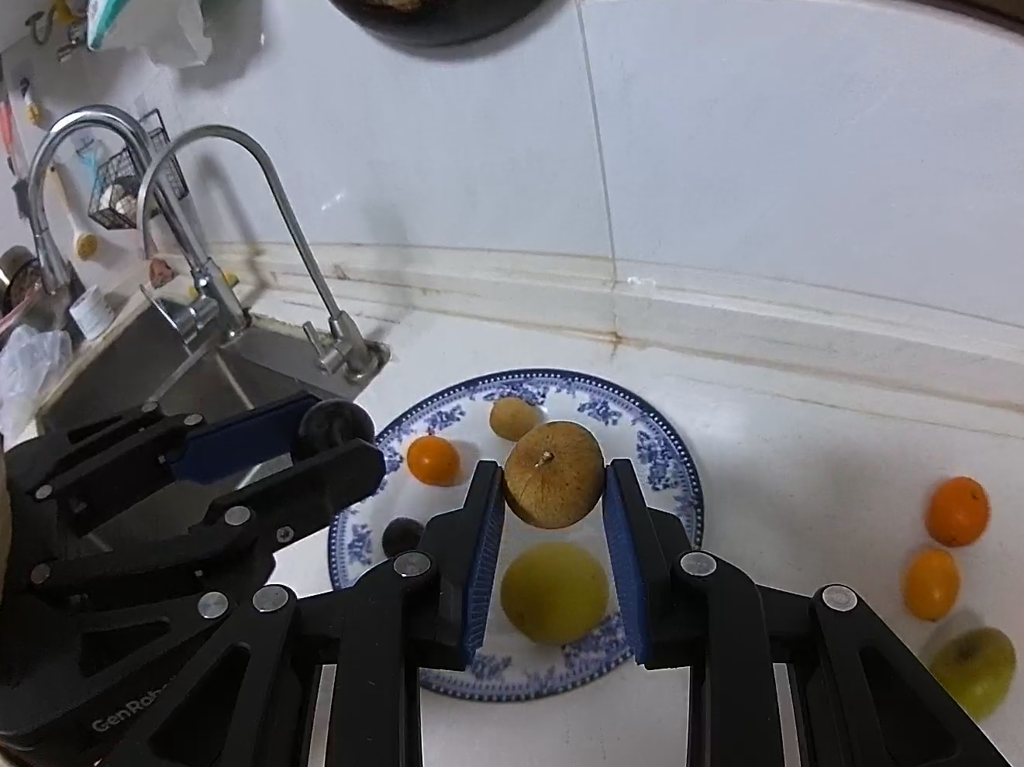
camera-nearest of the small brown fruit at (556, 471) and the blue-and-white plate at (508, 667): small brown fruit
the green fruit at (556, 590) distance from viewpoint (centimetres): 18.4
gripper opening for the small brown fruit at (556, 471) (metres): 0.024
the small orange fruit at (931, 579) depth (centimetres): 15.5
